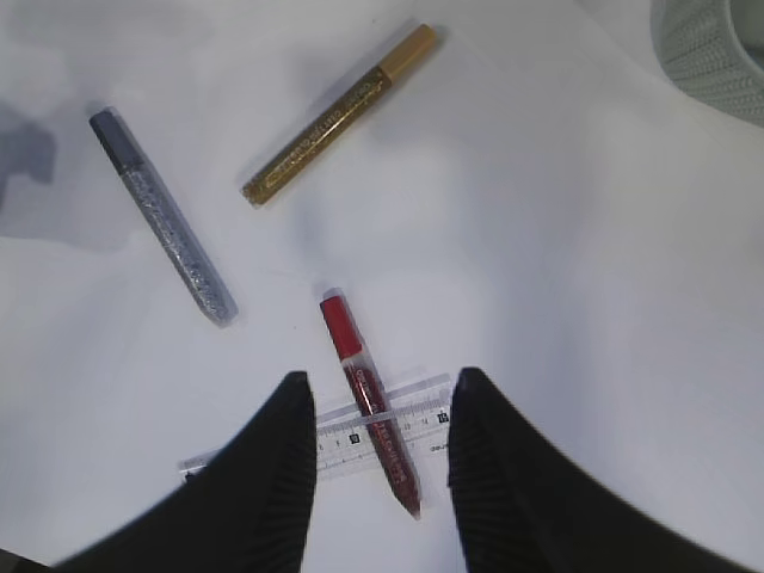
Query: If the arms must not cross, with one working from the image's left and the other from its right, which object goes to the right arm, the silver glue pen near 162,215 or the red glue pen near 351,351?
Result: the red glue pen
Query: Of the silver glue pen near 162,215 or the gold glue pen near 410,53, which one would someone be wrong to call the one on the right in this photo?
Result: the silver glue pen
